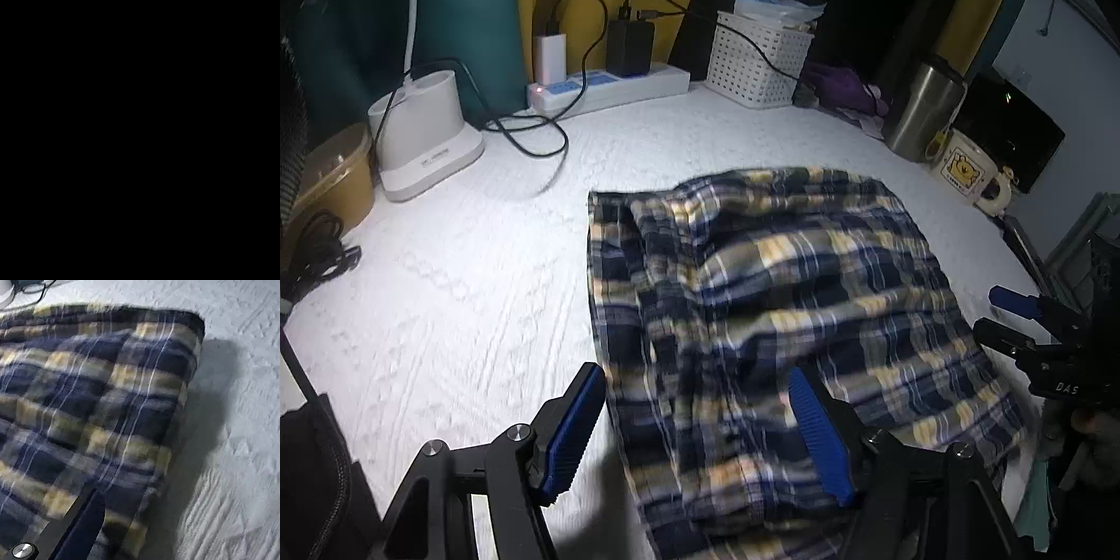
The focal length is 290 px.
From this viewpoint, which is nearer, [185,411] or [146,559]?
[146,559]

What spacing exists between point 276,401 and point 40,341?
17.6 cm

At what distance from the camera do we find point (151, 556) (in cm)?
12.8

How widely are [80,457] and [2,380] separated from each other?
0.296ft

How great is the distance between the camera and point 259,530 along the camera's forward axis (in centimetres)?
12.0

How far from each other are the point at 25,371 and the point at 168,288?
20.7 centimetres

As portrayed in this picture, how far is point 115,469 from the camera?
0.477 feet

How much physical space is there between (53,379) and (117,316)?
2.70 inches

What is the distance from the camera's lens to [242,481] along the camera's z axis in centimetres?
13.9

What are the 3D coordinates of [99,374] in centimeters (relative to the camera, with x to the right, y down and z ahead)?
(-2.7, -2.9, 18.2)

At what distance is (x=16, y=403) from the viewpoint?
0.565 feet

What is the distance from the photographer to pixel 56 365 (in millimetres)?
185

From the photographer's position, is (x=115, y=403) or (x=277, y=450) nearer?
(x=277, y=450)

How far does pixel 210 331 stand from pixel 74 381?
126 mm

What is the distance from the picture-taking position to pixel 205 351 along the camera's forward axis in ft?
0.707

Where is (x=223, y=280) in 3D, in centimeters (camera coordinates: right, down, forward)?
(9.3, -16.8, 30.0)

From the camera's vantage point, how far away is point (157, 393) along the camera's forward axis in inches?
6.52

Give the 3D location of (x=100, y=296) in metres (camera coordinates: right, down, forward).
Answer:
(-0.055, -0.154, 0.337)

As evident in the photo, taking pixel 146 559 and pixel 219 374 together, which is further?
pixel 219 374

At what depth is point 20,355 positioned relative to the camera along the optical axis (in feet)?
0.647

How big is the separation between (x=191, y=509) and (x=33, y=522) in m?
0.081

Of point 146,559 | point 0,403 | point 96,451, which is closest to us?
point 146,559

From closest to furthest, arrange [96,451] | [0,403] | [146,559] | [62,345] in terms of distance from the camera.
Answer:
[146,559] < [96,451] < [0,403] < [62,345]
